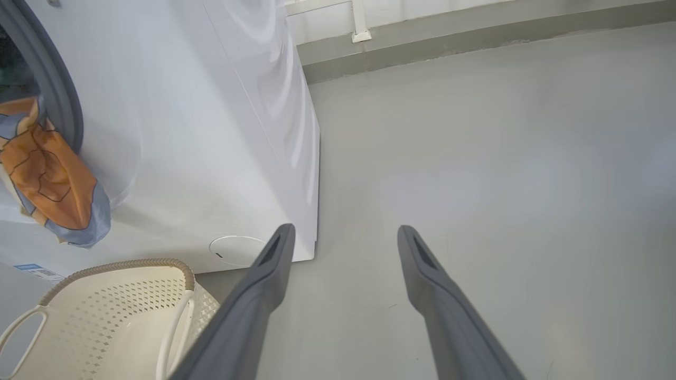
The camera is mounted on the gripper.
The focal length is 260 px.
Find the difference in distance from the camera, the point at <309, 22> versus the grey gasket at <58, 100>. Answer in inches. Estimated 25.7 in.
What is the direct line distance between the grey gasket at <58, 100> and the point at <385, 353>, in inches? The distance is about 18.7 in.
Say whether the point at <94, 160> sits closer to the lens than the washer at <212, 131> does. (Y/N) N
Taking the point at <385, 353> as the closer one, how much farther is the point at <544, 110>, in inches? Estimated 9.4 in.
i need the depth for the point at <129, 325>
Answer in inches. It's roughly 18.1 in from the lens.
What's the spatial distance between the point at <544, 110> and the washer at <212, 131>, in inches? About 28.0 in apart.
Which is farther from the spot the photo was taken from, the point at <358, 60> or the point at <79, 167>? The farther one is the point at <358, 60>.
